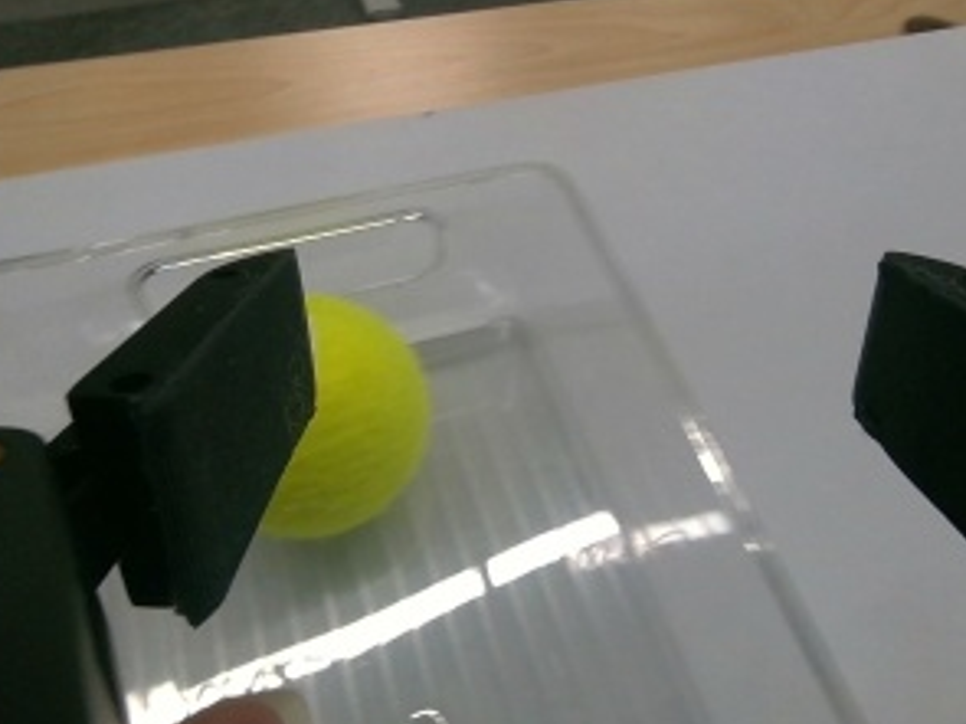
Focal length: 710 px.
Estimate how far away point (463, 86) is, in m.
0.375
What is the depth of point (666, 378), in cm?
26.3
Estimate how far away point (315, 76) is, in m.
0.365
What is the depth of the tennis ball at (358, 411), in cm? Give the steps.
True size ≈ 5.8 cm
Opposite edges: (335, 531), (378, 315)
Apparent size = √((378 − 335)² + (531 − 315)²) = 220 px
Depth = focal length × true size ÷ apparent size = 710 × 5.8 ÷ 220 = 18.7 cm
